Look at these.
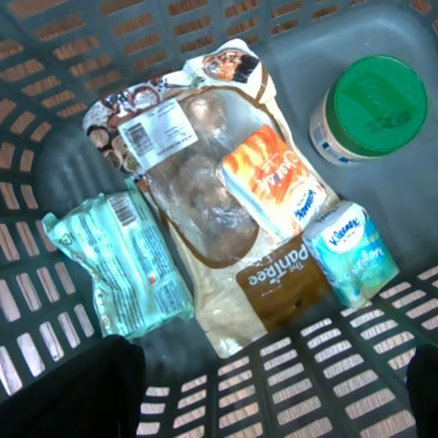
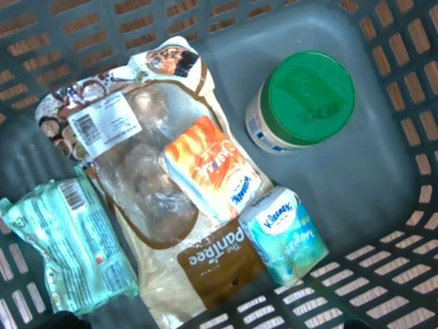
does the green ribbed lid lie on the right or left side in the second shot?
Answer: Right
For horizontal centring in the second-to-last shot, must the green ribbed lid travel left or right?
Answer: Left
